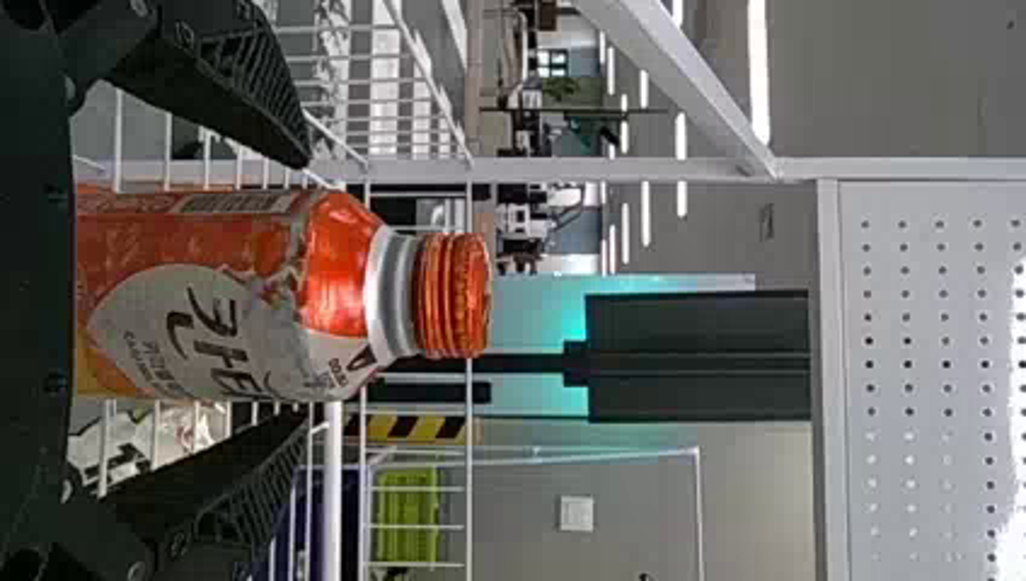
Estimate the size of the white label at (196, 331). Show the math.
True size ≈ 6.5 cm
Endpoints: (90, 330), (330, 334)
Apparent size = √((330 − 90)² + (334 − 330)²) = 240 px
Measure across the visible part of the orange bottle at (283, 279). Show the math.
True size ≈ 5.6 cm
Endpoints: (283, 194), (283, 398)
Apparent size = 398 − 194 = 204 px
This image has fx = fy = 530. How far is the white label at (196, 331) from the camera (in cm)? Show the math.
Distance = focal length × true size ÷ apparent size = 530 × 6.5 ÷ 240 = 14.4 cm
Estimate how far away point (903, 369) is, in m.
0.35
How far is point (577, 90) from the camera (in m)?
10.43
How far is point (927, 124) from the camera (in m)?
2.27
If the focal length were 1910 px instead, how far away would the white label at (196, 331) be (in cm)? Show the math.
Distance = focal length × true size ÷ apparent size = 1910 × 6.5 ÷ 240 = 51.7 cm
